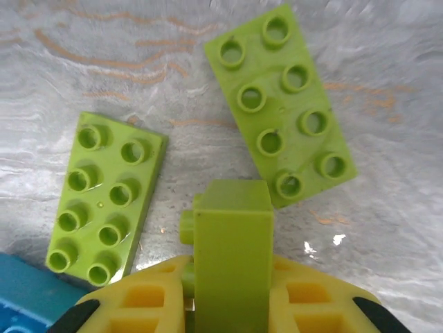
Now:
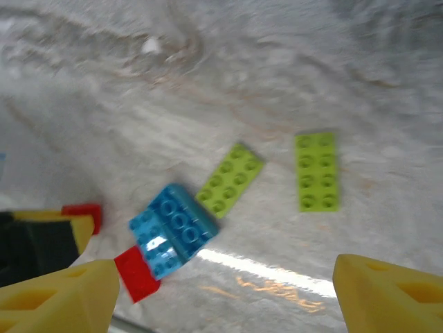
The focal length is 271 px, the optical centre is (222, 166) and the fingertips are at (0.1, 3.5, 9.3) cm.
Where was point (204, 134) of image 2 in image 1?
[12, 119]
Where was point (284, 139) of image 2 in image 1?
[185, 67]
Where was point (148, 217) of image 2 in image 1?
out of view
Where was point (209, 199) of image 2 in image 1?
[76, 260]
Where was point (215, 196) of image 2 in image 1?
[87, 248]
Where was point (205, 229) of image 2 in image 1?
out of view
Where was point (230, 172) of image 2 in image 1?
[99, 183]
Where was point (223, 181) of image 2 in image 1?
[92, 208]
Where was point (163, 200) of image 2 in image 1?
out of view
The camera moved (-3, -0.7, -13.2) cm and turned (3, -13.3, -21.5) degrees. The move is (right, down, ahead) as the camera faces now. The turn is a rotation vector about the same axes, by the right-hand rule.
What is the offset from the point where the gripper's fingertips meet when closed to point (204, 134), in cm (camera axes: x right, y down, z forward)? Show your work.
Same point in image 1: (12, 119)
Lens distortion: small
With the camera's turn undone = (12, 119) rotated by (-3, 13.3, 21.5) degrees = (123, 85)
Shift in x = 123 - 204 = -81 px
Pixels from centre = 123 - 222 = -99 px
Depth = (focal length * move right - pixels from centre * move ahead) / shift = (271 * (-3) - (-99) * (-13.2)) / (-81) = (-813 - 1306.8) / (-81) = -2119.8 / (-81) = 26.2 cm
Right of the camera = (x - centre x) * depth / focal length = (204 - 222) * 26.2 / 271 = -1.7 cm
Down from the camera = (y - centre y) * depth / focal length = (134 - 166) * 26.2 / 271 = -3.1 cm
From the fingertips = (right, down, depth) - fingertips = (-1.7, -3.1, 26.2) - (0.1, 3.5, 9.3) = (-1.8, -6.6, 16.9) cm
If I closed now, would that point be between the fingertips? no
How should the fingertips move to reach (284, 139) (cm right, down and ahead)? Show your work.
Same point in image 1: (185, 67)
Lens distortion: small
With the camera's turn undone = (185, 67) rotated by (-3, 13.3, 21.5) degrees = (283, 87)
Shift in y = 87 - 139 = -52 px
Pixels from centre = 87 - 166 = -79 px
Depth = (focal length * move down - pixels from centre * move ahead) / shift = (271 * (-0.7) - (-79) * (-13.2)) / (-52) = (-189.7 - 1042.8) / (-52) = -1232.5 / (-52) = 23.7 cm
Right of the camera = (x - centre x) * depth / focal length = (284 - 222) * 23.7 / 271 = 5.4 cm
Down from the camera = (y - centre y) * depth / focal length = (139 - 166) * 23.7 / 271 = -2.4 cm
From the fingertips = (right, down, depth) - fingertips = (5.4, -2.4, 23.7) - (0.1, 3.5, 9.3) = (5.3, -5.9, 14.4) cm
If I closed now, would that point be between the fingertips? no
